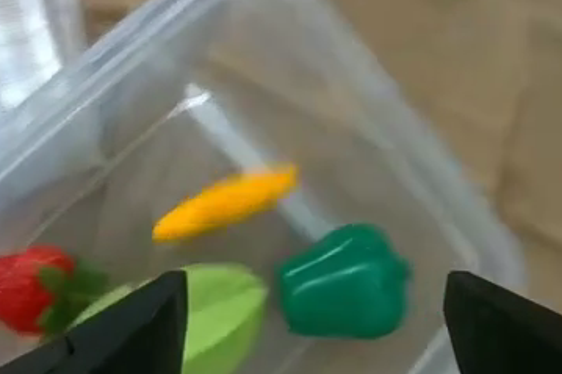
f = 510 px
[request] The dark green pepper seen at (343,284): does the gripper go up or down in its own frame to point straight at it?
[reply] Down.
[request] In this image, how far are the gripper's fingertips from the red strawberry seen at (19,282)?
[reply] 119 millimetres.
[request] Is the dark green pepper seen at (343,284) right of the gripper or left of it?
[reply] Right.
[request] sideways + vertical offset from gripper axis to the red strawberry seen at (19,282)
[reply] 100 millimetres to the left, then 28 millimetres down.
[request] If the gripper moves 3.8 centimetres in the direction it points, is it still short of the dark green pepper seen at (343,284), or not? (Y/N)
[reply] Y.
